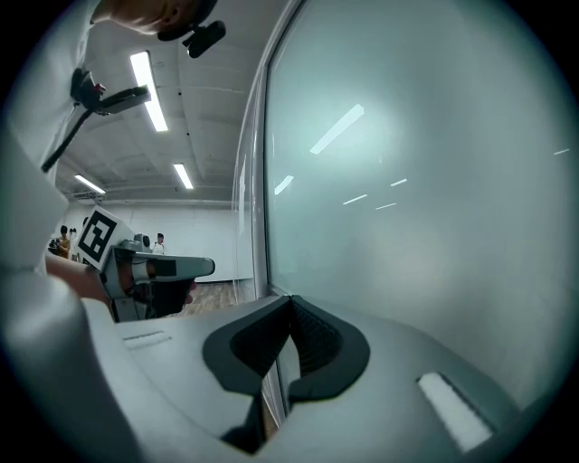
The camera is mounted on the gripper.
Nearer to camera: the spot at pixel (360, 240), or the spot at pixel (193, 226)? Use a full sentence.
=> In the comparison between the spot at pixel (360, 240) and the spot at pixel (193, 226), the closer to the camera is the spot at pixel (360, 240).
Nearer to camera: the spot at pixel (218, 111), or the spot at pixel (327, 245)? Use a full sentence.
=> In the comparison between the spot at pixel (218, 111) and the spot at pixel (327, 245), the closer to the camera is the spot at pixel (327, 245).
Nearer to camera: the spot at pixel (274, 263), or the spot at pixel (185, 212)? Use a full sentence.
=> In the comparison between the spot at pixel (274, 263) and the spot at pixel (185, 212), the closer to the camera is the spot at pixel (274, 263).
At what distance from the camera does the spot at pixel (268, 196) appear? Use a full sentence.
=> In camera coordinates, the spot at pixel (268, 196) has a depth of 44.1 centimeters.
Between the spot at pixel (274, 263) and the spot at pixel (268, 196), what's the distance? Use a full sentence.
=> The distance separating the spot at pixel (274, 263) and the spot at pixel (268, 196) is roughly 21.5 centimeters.
